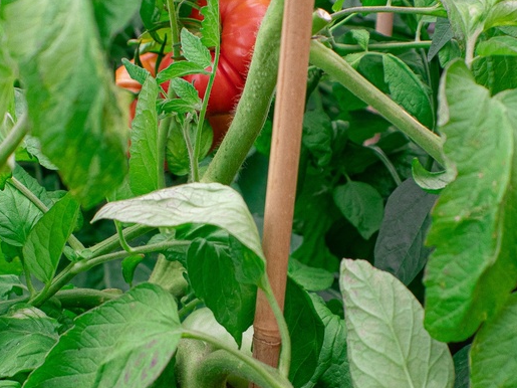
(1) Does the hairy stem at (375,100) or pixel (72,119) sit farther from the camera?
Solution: The hairy stem at (375,100)
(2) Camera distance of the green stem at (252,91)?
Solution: 0.505 metres
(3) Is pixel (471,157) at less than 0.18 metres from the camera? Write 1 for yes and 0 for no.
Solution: 0
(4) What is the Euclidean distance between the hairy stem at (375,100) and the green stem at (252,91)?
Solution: 0.059 metres
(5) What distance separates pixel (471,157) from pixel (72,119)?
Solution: 0.140 metres
